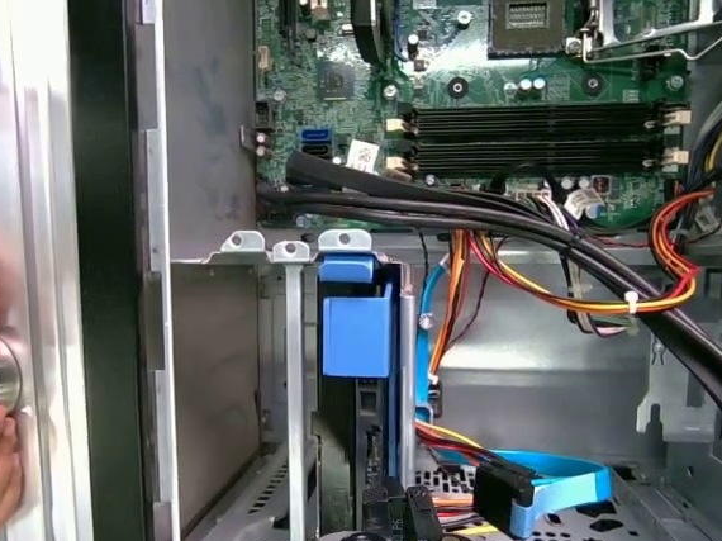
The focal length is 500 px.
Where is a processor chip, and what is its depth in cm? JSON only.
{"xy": [526, 25], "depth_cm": 28.0}
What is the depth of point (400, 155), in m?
0.289
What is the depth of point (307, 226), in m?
0.306
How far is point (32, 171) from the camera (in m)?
0.342
